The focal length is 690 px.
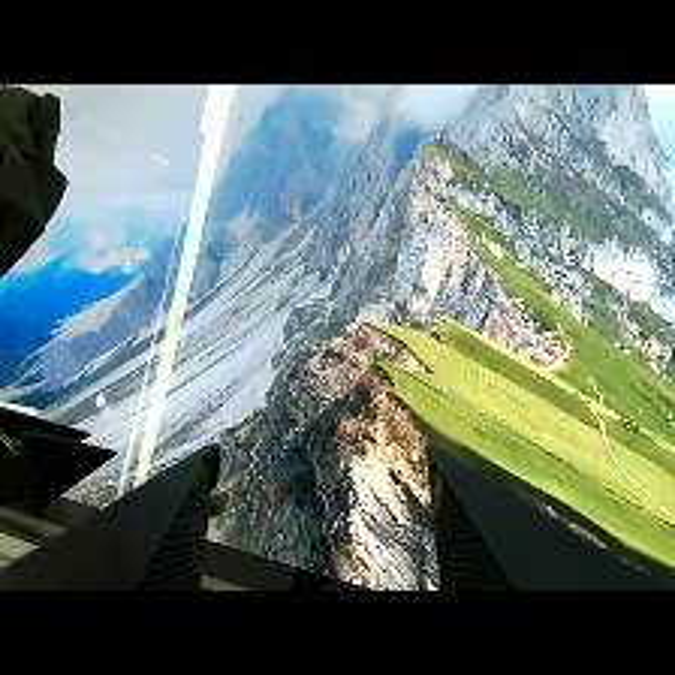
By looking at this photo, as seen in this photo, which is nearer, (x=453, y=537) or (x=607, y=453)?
(x=453, y=537)

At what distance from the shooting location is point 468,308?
2.182 feet

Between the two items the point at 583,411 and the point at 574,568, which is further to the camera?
the point at 583,411

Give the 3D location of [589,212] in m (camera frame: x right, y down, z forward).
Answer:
(0.269, -0.148, 0.632)

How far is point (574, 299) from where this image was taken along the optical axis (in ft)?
2.044

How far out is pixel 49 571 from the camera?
0.104 m

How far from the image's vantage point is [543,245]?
64.6 centimetres

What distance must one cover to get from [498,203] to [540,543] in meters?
0.615

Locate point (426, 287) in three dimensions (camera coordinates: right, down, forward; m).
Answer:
(0.131, -0.087, 0.687)

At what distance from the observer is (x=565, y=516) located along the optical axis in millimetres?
559

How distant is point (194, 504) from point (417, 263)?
588 millimetres

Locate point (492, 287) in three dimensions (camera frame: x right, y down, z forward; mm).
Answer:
(189, -83, 660)

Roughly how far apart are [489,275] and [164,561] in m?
0.592

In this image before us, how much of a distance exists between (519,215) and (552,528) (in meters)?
0.596

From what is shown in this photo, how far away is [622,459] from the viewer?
1.874ft

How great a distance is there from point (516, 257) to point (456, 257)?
0.190 feet

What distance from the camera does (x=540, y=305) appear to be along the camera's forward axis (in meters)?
0.636

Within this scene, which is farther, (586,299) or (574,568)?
(586,299)

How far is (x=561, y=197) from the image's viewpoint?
0.646m

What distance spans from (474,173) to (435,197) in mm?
44

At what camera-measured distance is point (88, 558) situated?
10.8 cm
